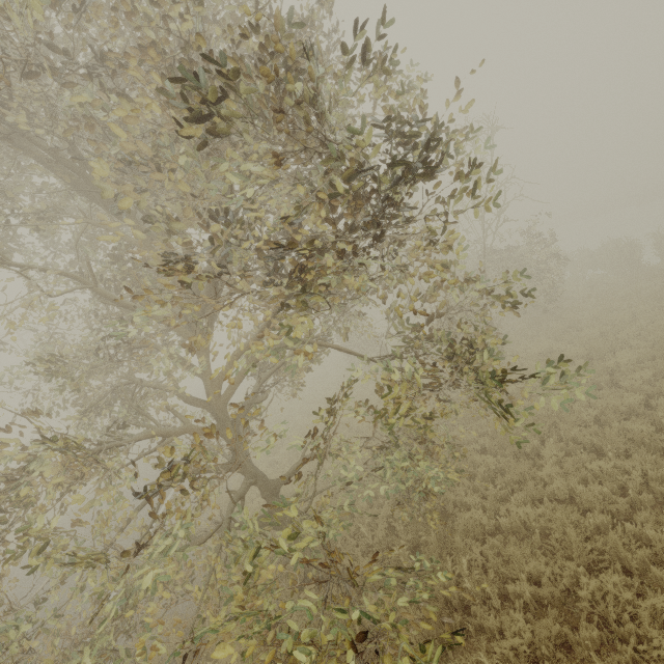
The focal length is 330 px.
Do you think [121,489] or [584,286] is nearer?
[121,489]

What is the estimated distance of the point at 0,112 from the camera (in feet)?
14.2

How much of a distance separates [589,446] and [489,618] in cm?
515

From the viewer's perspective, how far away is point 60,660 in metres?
5.86

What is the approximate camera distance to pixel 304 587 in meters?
7.90

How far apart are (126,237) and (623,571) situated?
432 inches

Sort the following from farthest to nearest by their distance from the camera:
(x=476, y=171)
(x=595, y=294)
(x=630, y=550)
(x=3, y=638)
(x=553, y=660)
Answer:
(x=595, y=294) → (x=630, y=550) → (x=553, y=660) → (x=3, y=638) → (x=476, y=171)

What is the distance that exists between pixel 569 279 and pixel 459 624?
22.5 meters

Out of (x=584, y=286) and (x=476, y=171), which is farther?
(x=584, y=286)

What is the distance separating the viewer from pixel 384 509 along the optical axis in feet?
29.3

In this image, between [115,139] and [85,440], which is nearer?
[115,139]

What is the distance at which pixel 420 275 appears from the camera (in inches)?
127

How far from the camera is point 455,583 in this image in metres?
6.61

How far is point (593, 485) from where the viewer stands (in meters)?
7.07

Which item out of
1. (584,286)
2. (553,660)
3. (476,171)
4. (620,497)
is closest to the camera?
(476,171)

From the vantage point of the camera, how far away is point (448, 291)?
5703 millimetres

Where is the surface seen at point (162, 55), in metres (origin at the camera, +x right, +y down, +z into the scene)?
(-1.99, -3.24, 3.89)

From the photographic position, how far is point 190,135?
2752 millimetres

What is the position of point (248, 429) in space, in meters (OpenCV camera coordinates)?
(-2.42, 2.81, 9.62)

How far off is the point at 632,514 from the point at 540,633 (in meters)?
3.38

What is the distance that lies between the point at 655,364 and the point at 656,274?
10.2 meters

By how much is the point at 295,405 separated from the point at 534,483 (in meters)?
13.6
